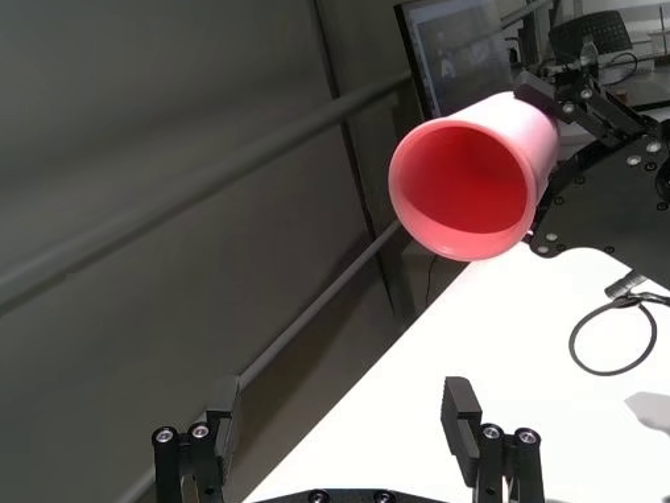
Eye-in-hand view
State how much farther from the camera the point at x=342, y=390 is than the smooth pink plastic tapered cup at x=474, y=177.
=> Roughly 125.8 centimeters farther from the camera.
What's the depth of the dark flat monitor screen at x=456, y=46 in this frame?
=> 117.8 centimeters, roughly.
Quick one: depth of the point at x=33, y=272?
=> 57.1 centimeters or so.
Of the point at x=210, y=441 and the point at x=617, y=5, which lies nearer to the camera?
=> That would be the point at x=210, y=441.
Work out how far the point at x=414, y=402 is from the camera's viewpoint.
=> About 56.8 centimeters.
